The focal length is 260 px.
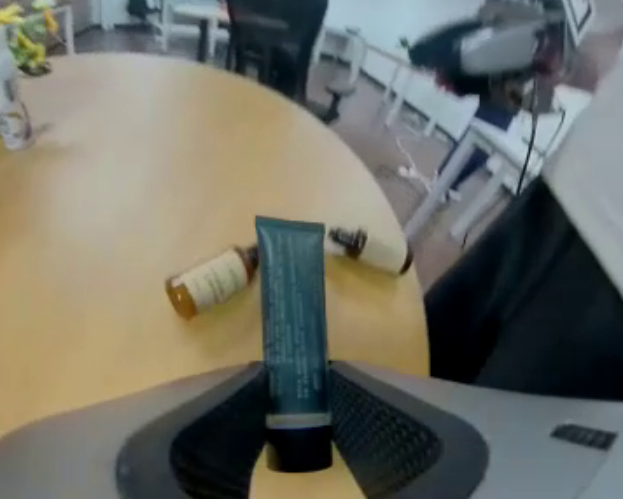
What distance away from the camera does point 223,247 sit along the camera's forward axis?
8.65 inches

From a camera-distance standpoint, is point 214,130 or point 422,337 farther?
point 214,130

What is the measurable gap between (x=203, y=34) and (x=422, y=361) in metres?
2.572

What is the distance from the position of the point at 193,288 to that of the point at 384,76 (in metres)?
5.805

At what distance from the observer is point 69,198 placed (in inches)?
7.47

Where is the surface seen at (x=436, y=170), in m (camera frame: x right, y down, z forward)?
(1.401, -0.854, 2.725)

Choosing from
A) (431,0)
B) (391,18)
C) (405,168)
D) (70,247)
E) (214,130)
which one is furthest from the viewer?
(391,18)

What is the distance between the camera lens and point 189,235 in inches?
8.49

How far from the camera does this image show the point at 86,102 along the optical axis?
0.293m

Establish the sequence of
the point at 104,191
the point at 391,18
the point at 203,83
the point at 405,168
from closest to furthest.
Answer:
the point at 104,191 < the point at 203,83 < the point at 405,168 < the point at 391,18

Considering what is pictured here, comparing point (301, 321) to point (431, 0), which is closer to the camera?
point (301, 321)

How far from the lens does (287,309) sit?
0.364 feet

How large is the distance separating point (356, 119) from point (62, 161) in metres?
3.254

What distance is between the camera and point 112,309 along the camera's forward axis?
0.155 metres

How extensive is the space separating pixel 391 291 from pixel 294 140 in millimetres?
267

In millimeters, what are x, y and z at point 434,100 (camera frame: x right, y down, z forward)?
(2101, -2435, 3816)

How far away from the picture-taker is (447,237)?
190.3 cm

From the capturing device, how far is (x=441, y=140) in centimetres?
363.0

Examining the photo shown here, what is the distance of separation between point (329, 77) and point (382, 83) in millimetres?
1283

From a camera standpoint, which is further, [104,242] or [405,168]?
[405,168]

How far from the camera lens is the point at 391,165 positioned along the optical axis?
2.418 m

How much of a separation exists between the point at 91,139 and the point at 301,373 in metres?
0.357

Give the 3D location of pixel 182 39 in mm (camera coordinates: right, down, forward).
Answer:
(-2205, -3657, 3450)
